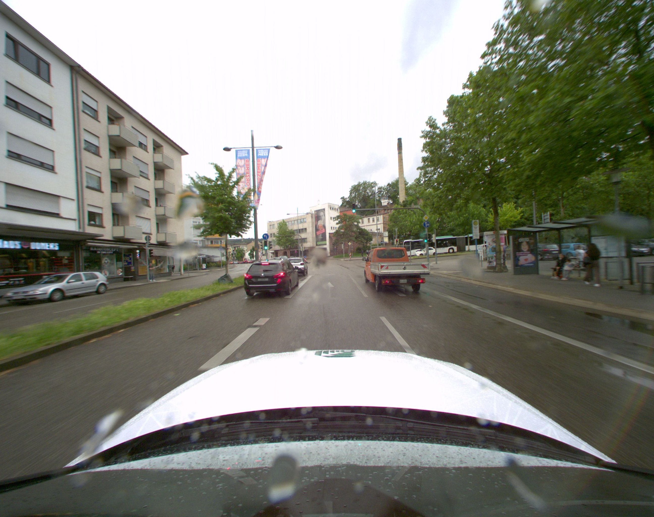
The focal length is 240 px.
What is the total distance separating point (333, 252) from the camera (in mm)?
76833

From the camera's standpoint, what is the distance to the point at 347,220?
62.2m

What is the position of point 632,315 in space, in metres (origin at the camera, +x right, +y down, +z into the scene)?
(7.26, 1.39, 5.90)

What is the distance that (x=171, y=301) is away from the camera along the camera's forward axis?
26.3 feet

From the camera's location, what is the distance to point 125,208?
22.3m

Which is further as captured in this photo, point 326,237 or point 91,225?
point 326,237

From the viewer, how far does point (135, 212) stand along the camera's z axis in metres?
23.8

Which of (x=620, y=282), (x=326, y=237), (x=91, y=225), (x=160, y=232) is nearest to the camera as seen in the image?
(x=620, y=282)

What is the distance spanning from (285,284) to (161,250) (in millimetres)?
23707

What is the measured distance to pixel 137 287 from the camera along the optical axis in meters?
17.8

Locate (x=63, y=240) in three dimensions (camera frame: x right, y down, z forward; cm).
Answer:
(-1822, -113, 1665)

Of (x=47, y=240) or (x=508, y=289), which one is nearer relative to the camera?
(x=508, y=289)

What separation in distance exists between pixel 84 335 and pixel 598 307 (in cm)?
1234

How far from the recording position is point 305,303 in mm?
8279

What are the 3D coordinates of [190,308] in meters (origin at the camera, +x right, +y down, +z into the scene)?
(-4.52, 1.63, 7.86)

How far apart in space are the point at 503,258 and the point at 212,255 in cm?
4985

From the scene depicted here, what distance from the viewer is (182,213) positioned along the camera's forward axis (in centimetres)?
3214

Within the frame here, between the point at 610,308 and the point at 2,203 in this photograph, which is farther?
the point at 2,203

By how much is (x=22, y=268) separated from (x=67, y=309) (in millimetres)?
14538

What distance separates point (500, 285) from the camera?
10.7m

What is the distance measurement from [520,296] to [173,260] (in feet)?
175

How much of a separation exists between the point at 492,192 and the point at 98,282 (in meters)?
24.0

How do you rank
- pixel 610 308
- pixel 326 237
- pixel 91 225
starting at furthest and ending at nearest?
pixel 326 237
pixel 91 225
pixel 610 308
